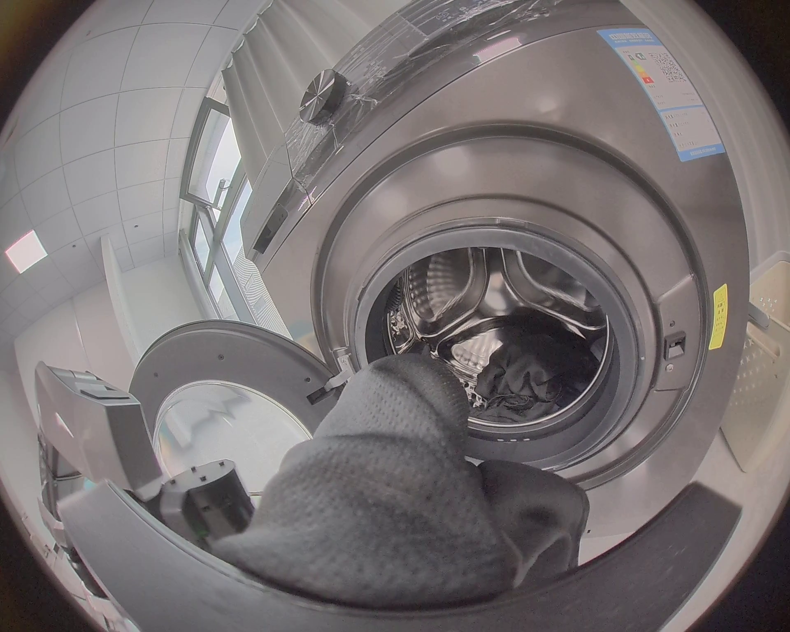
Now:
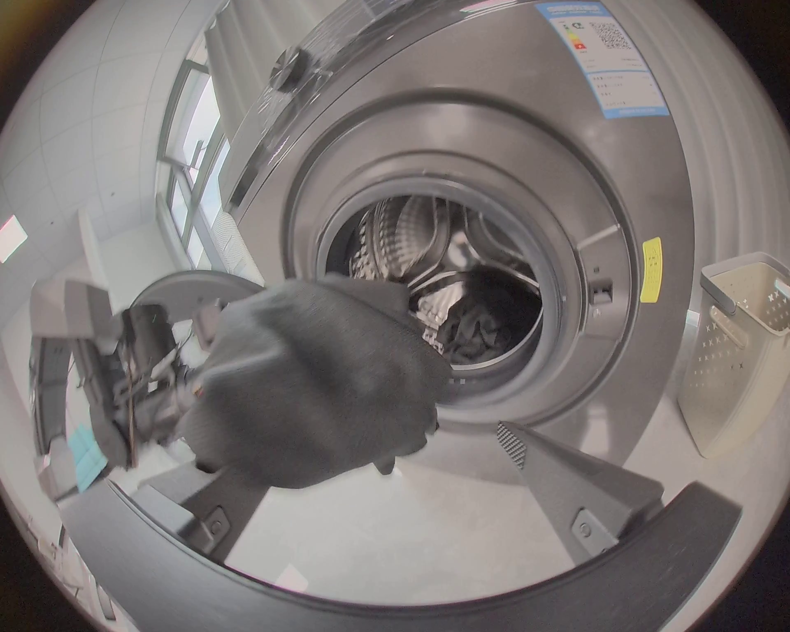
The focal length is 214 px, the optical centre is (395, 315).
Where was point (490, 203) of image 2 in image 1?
[572, 257]
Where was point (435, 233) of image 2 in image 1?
[471, 276]
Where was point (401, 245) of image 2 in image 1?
[432, 288]
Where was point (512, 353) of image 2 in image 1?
[570, 408]
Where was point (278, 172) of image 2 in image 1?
[310, 217]
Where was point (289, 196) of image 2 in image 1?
[323, 244]
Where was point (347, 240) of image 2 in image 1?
[388, 294]
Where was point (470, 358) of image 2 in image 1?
[518, 413]
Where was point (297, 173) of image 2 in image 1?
[333, 218]
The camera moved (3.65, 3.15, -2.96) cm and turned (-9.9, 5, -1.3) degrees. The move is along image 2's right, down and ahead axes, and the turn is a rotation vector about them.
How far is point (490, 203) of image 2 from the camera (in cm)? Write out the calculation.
Match in image 1: (572, 257)
Lens distortion: too large to triangulate
Depth by eye ≈ 14.8 cm
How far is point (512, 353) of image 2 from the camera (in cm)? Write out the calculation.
Match in image 1: (570, 408)
Lens distortion: too large to triangulate
Depth by eye ≈ 28.5 cm
